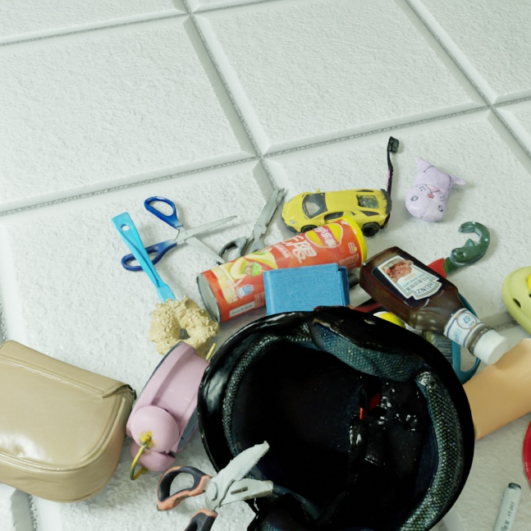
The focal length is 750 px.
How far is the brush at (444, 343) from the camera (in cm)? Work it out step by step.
Edges: (422, 331), (464, 383)
Actual span parallel to the image plane ≈ 8.1 cm
Span in pixels = √((464 − 422)² + (383 − 331)²) = 67 px
Distance = focal length × actual span / span in pixels = 750 × 8.1 / 67 = 90.7 cm
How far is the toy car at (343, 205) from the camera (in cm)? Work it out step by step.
Edges: (281, 212), (390, 212)
Actual span parallel to the image plane ≈ 15.2 cm
Span in pixels = 390 − 281 = 109 px
Distance = focal length × actual span / span in pixels = 750 × 15.2 / 109 = 104.6 cm
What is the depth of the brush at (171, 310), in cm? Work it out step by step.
Edges: (111, 220), (210, 343)
Actual span parallel to the image plane ≈ 19.9 cm
Span in pixels = √((210 − 111)² + (343 − 220)²) = 158 px
Distance = focal length × actual span / span in pixels = 750 × 19.9 / 158 = 94.5 cm
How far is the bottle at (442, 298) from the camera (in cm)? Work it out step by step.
Edges: (368, 260), (503, 355)
Actual span parallel to the image plane ≈ 19.5 cm
Span in pixels = √((503 − 368)² + (355 − 260)²) = 165 px
Distance = focal length × actual span / span in pixels = 750 × 19.5 / 165 = 88.6 cm
